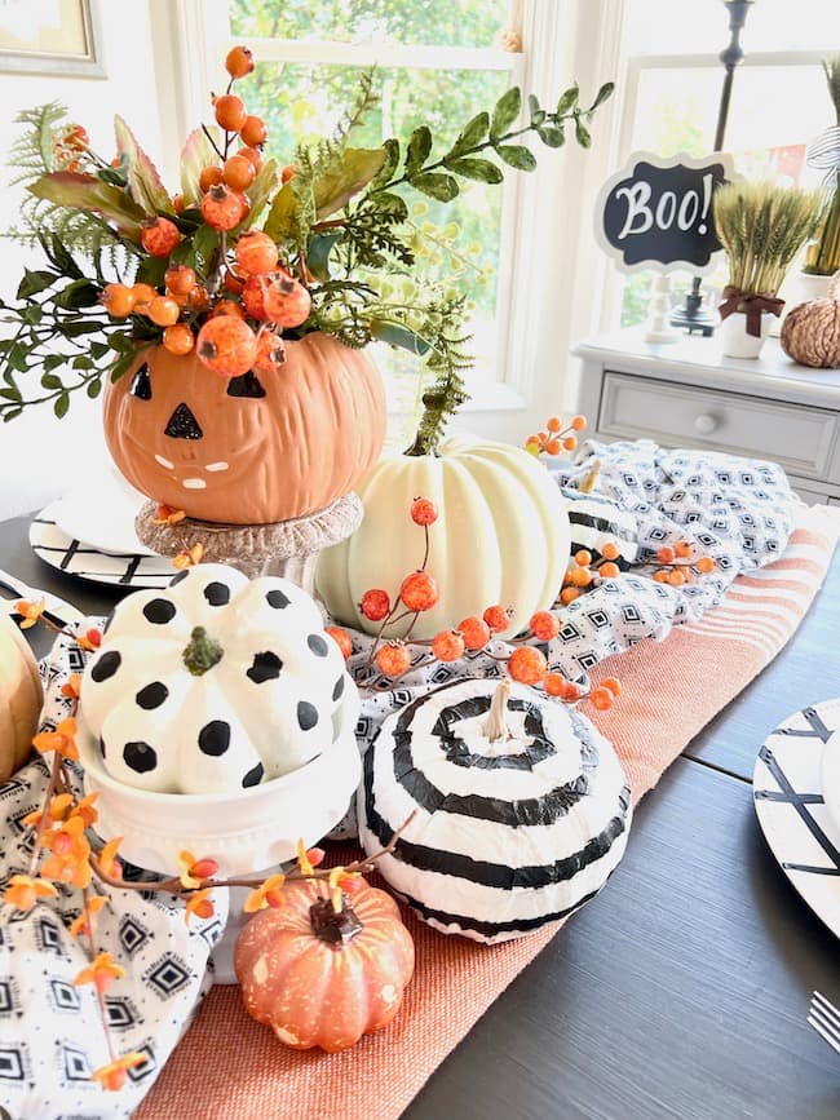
What's the camera depth reading for the black and white striped pumpkin at (493, 809) in centimeters? -> around 78.2cm
Estimate the distance from the camera to the white pumpkin at (213, 684). (Unit: centimeters) -> around 72.2cm
Is the camera more than 30cm away from the white ceramic bowl? -> yes
